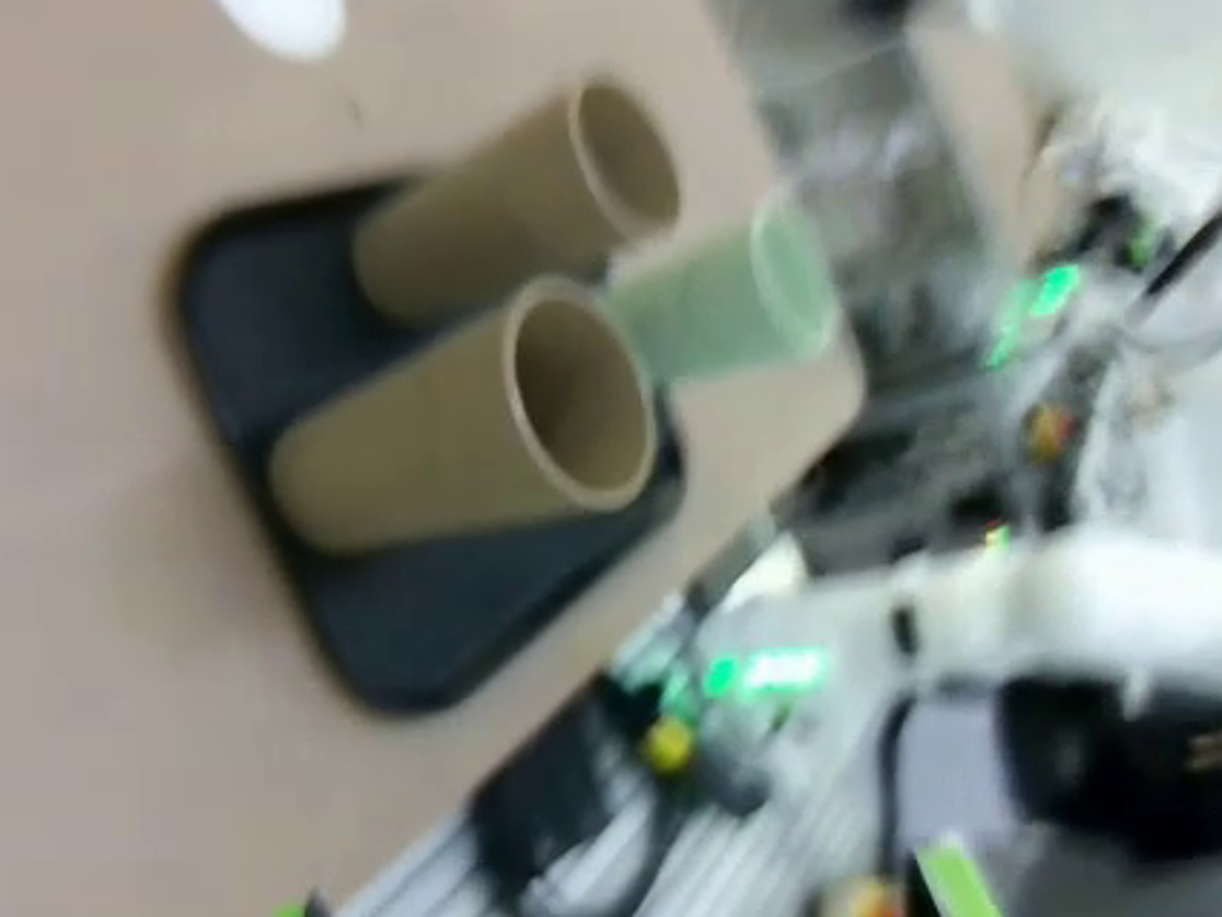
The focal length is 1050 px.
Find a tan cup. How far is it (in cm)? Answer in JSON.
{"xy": [513, 421], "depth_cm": 36.5}
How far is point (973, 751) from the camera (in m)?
2.260
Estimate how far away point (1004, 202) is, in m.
2.005
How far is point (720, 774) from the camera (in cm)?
87.4
